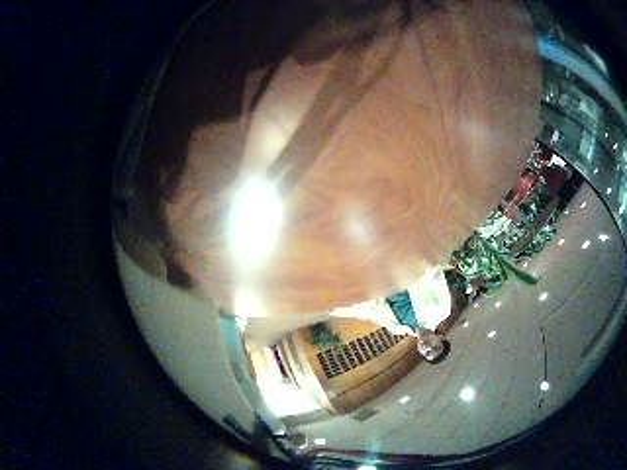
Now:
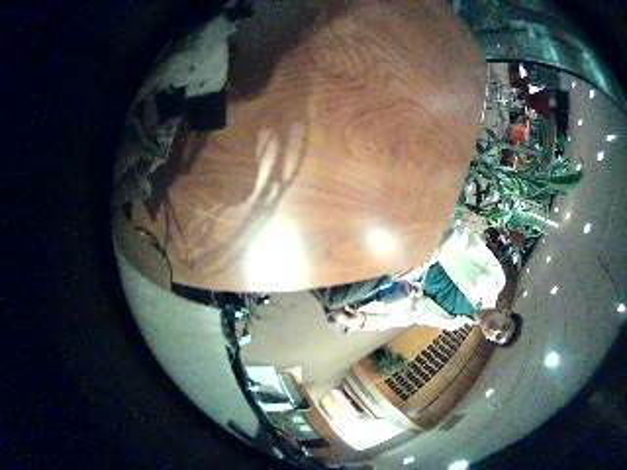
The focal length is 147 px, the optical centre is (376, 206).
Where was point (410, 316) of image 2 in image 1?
[367, 312]
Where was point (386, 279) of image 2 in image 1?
hidden
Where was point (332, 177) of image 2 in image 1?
[387, 273]
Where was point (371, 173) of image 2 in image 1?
[405, 267]
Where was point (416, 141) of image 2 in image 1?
[436, 248]
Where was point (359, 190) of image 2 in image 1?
[394, 274]
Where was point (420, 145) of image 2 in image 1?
[437, 249]
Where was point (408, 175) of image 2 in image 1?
[421, 262]
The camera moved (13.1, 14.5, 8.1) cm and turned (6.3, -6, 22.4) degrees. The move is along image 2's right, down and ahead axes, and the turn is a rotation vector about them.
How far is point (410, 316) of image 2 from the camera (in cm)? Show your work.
Same point in image 1: (367, 312)
Lens distortion: too large to triangulate
Depth ≈ 64.2 cm
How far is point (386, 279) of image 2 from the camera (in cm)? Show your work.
Same point in image 1: hidden, so can't triangulate
Depth ≈ 55.4 cm
